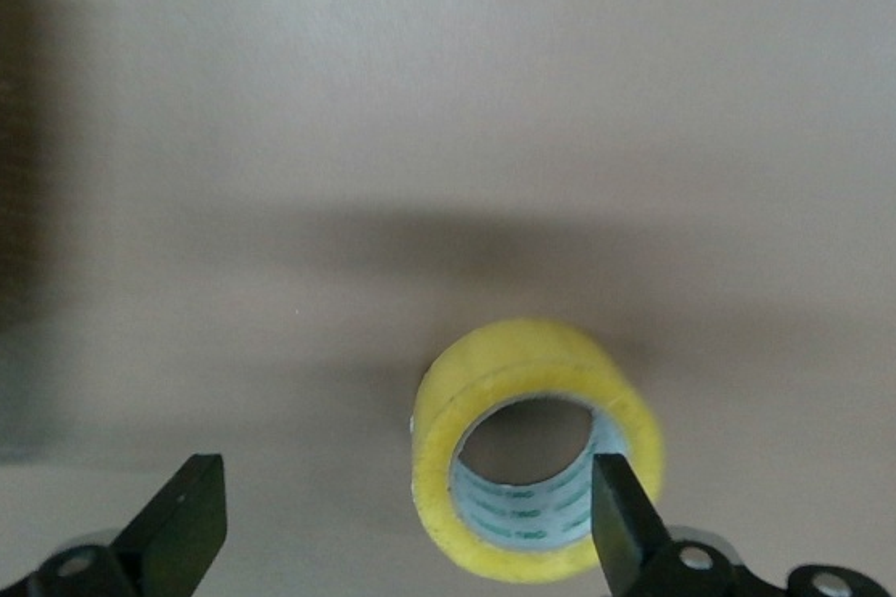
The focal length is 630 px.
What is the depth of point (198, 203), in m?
0.271
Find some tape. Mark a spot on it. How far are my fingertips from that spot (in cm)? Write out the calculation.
Where the fingertips would meet: at (410, 467), depth ≈ 16.4 cm
Tape: at (505, 531), depth ≈ 28.0 cm
Forward = object depth - fingertip depth = 28.0 - 16.4 = 11.6 cm
Right of the fingertips ≈ 3.6 cm
Down from the fingertips ≈ 7.3 cm
Distance = √(forward² + right² + down²) = √(11.6² + 3.6² + 7.3²) = 14.2 cm
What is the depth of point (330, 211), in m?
0.278
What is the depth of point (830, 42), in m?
0.278
